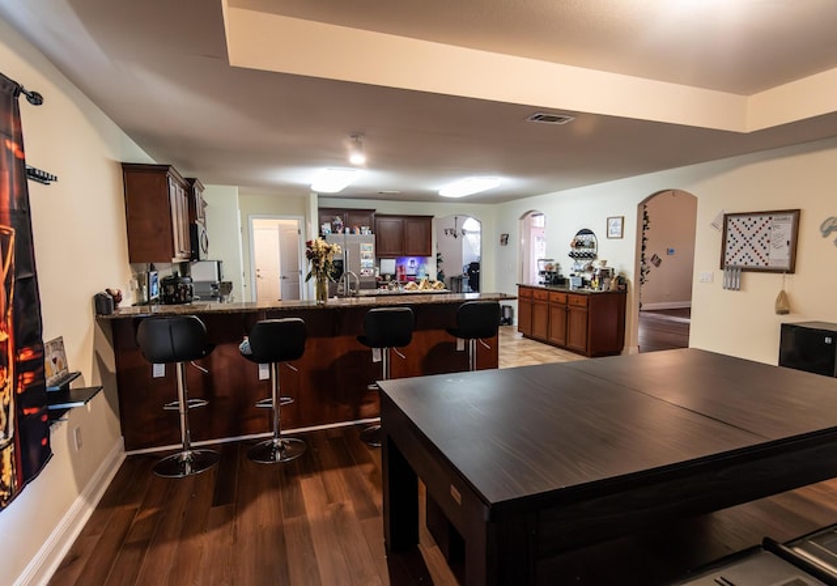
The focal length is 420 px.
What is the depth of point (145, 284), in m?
3.773
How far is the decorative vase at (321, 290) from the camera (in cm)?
345.1
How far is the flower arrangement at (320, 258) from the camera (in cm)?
339.8
